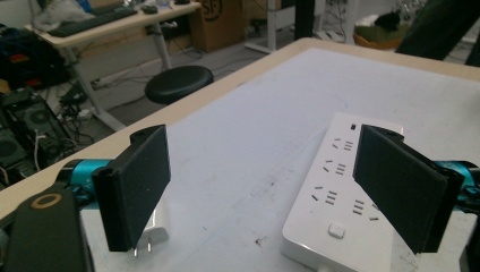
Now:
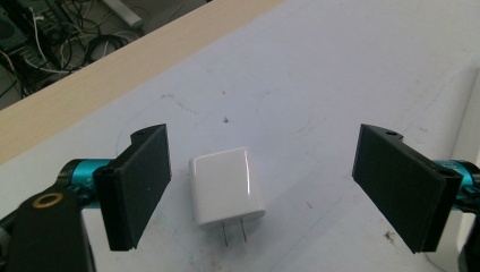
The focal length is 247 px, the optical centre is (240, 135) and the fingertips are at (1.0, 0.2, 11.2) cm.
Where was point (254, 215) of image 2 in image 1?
[159, 235]
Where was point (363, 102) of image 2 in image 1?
[253, 158]
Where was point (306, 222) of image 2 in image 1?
[200, 240]
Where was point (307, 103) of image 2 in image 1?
[214, 163]
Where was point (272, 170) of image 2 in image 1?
[182, 208]
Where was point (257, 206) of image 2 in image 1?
[158, 224]
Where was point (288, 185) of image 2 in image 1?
[191, 216]
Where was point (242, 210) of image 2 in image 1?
[147, 227]
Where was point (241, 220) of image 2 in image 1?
[150, 239]
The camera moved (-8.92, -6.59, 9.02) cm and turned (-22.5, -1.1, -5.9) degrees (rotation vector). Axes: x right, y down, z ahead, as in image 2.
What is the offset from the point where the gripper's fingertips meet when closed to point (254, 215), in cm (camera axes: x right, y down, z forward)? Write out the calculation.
Match in image 1: (159, 235)
Lens distortion: small
With the camera's turn undone = (159, 235) rotated by (22.5, 1.1, 5.9) degrees = (165, 125)
Parallax in y = 125 - 215 = -90 px
Pixels from centre = 125 - 135 = -10 px
Depth = (focal length * move down - pixels from centre * move ahead) / parallax = (247 * (-6.59) - (-10) * 9.02) / (-90) = (-1627.73 - (-90.2)) / (-90) = -1537.53 / (-90) = 17.1 cm
Right of the camera = (x - centre x) * depth / focal length = (254 - 240) * 17.1 / 247 = 1.0 cm
Down from the camera = (y - centre y) * depth / focal length = (215 - 135) * 17.1 / 247 = 5.5 cm
From the fingertips = (right, down, depth) - fingertips = (1.0, 5.5, 17.1) - (1.0, 0.2, 11.2) = (0.0, 5.3, 5.9) cm
Would the fingertips close on that exact spot? no
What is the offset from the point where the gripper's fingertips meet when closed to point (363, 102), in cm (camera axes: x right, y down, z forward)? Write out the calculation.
Match in image 1: (253, 158)
Lens distortion: small
With the camera's turn undone = (253, 158) rotated by (22.5, 1.1, 5.9) degrees = (261, 60)
Parallax in x = 261 - 363 = -102 px
Pixels from centre = 261 - 240 = 21 px
Depth = (focal length * move right - pixels from centre * move ahead) / parallax = (247 * (-8.92) - 21 * 9.02) / (-102) = (-2203.24 - 189.42) / (-102) = -2392.66 / (-102) = 23.5 cm
Right of the camera: about 11.9 cm
Down from the camera: about -3.2 cm
From the fingertips = (right, down, depth) - fingertips = (11.9, -3.2, 23.5) - (1.0, 0.2, 11.2) = (10.9, -3.4, 12.3) cm
Would the fingertips close on that exact spot? no
